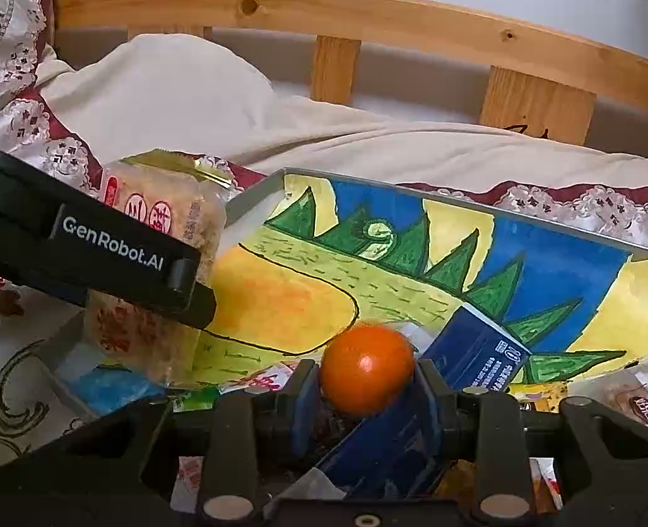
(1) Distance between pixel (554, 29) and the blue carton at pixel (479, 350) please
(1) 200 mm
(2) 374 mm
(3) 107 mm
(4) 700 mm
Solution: 2
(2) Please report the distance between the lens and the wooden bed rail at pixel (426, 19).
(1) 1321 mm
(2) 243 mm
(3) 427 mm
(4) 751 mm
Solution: 3
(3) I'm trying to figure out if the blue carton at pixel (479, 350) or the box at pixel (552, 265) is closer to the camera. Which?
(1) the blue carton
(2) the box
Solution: 1
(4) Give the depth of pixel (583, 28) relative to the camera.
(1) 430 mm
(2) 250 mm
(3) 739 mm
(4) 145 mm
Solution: 1
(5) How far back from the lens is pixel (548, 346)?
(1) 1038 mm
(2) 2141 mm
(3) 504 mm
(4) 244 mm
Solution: 4
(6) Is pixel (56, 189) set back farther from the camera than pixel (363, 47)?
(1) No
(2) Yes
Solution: 1
